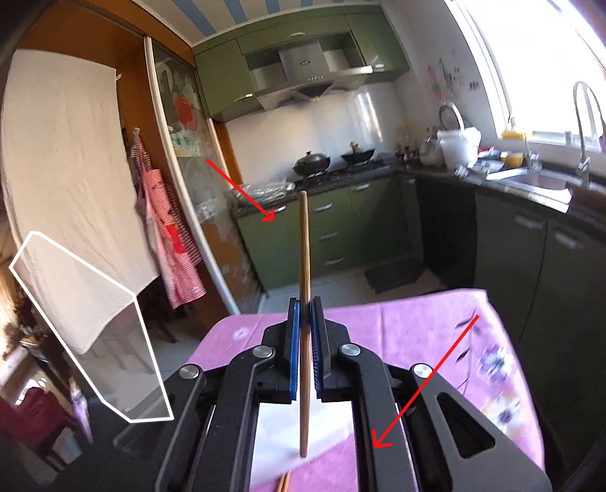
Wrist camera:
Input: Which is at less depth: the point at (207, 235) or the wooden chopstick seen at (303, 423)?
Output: The wooden chopstick seen at (303, 423).
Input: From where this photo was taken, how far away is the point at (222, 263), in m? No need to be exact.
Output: 1.4 m.
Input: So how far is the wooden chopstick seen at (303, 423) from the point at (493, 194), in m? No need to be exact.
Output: 0.9 m.
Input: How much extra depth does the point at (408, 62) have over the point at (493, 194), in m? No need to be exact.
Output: 0.7 m.
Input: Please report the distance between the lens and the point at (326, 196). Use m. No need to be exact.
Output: 1.7 m.
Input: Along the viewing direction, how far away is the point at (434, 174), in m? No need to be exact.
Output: 1.1 m.
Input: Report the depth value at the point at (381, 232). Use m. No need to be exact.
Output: 1.8 m.
